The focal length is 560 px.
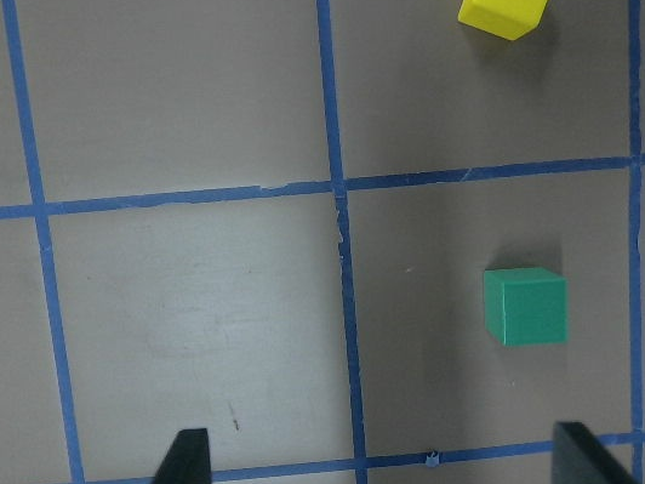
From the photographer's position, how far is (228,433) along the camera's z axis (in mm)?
483

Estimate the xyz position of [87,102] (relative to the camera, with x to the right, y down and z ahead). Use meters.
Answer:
(-0.184, -0.110, 0.444)

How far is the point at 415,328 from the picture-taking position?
1.545ft

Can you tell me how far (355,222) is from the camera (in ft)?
1.504

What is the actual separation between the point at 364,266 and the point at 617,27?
27.6 centimetres

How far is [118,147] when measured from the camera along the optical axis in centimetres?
44.9

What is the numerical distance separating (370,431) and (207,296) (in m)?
0.180

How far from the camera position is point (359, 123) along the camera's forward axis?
447mm

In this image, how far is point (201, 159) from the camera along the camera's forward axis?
1.478ft

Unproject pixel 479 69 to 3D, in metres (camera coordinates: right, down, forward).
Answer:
(0.124, -0.137, 0.442)

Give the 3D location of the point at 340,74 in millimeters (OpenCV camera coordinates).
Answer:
(14, -132, 442)

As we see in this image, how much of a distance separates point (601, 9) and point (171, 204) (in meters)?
0.375

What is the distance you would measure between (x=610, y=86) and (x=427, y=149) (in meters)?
0.155

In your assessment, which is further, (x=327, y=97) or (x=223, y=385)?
(x=223, y=385)

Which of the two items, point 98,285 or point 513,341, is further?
point 98,285

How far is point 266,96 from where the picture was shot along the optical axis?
44.4cm

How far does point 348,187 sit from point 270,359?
0.158 m

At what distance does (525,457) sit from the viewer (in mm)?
488

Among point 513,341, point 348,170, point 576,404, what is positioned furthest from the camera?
point 576,404

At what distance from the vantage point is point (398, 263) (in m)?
0.463

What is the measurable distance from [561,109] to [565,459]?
0.374 meters

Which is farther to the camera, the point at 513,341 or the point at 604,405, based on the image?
the point at 604,405

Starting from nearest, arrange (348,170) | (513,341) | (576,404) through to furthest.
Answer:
(513,341) → (348,170) → (576,404)
